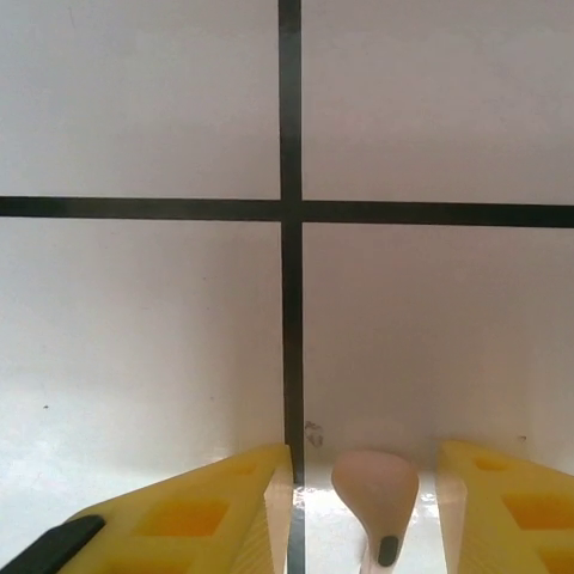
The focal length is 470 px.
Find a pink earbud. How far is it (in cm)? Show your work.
Pixel: (376, 488)
Endpoints: (338, 495), (410, 518)
Apparent span = √((410 - 338)² + (518 - 495)²) = 76 px
Physical span ≈ 1.5 cm
Depth = focal length × physical span / apparent span = 470 × 1.5 / 76 = 9.3 cm
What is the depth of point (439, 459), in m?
0.089
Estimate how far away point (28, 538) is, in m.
0.107
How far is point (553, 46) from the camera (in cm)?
7.7
